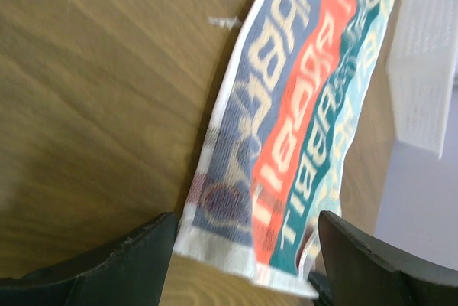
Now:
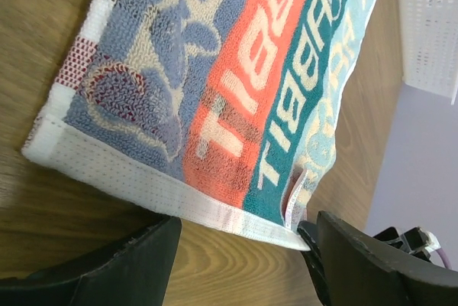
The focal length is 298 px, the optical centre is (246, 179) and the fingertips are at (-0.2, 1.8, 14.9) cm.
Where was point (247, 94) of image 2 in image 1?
[276, 178]
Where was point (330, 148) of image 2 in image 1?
[336, 208]
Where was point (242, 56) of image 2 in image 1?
[274, 152]
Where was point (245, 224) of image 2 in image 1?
[271, 277]
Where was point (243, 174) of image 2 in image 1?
[270, 238]
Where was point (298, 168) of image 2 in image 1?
[309, 228]
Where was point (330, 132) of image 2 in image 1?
[336, 196]
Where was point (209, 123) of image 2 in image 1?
[253, 204]
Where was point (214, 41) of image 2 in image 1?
[257, 146]
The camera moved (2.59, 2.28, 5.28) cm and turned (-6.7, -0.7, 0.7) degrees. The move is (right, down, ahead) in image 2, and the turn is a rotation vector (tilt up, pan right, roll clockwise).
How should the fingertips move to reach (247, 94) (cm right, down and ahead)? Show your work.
In image 1: (276, 178)
Lens distortion: small
Corrected for the turn = (276, 178) rotated by (6.7, 0.7, -0.7) degrees = (280, 143)
Disparity in y = 143 - 94 = 49 px
Pixels from centre = 143 - 179 = -36 px
Depth = (focal length × move down - pixels from centre × move ahead) / disparity = (298 × 2.28 - (-36) × 5.28) / 49 = (679.44 - (-190.08)) / 49 = 869.52 / 49 = 17.7 cm
Right of the camera = (x - centre x) × depth / focal length = (247 - 246) × 17.7 / 298 = 0.1 cm
Down from the camera = (y - centre y) × depth / focal length = (94 - 179) × 17.7 / 298 = -5.0 cm
Offset = (right, down, depth) - fingertips = (0.1, -5.0, 17.7) - (-0.2, 1.8, 14.9) = (0.3, -6.8, 2.8) cm
If I closed now, would that point be between the fingertips? no
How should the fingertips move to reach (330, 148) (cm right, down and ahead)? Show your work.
In image 1: (336, 208)
Lens distortion: small
Corrected for the turn = (336, 208) rotated by (6.7, 0.7, -0.7) degrees = (340, 172)
Disparity in y = 172 - 148 = 24 px
Pixels from centre = 172 - 179 = -7 px
Depth = (focal length × move down - pixels from centre × move ahead) / disparity = (298 × 2.28 - (-7) × 5.28) / 24 = (679.44 - (-36.96)) / 24 = 716.4 / 24 = 29.8 cm
Right of the camera = (x - centre x) × depth / focal length = (330 - 246) × 29.8 / 298 = 8.4 cm
Down from the camera = (y - centre y) × depth / focal length = (148 - 179) × 29.8 / 298 = -3.1 cm
Offset = (right, down, depth) - fingertips = (8.4, -3.1, 29.8) - (-0.2, 1.8, 14.9) = (8.6, -4.9, 14.9) cm
If I closed now, would that point be between the fingertips? no
